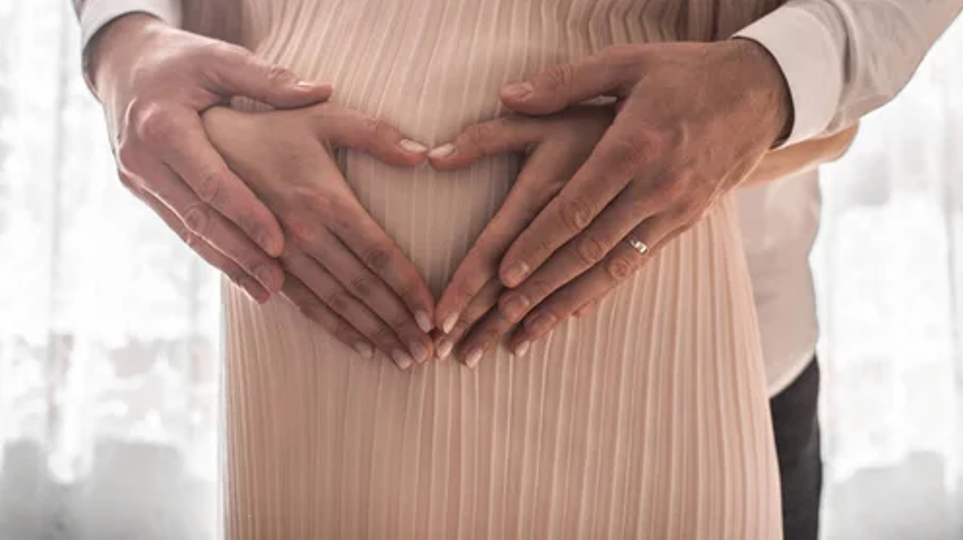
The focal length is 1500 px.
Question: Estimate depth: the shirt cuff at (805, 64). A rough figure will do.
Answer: 79 cm

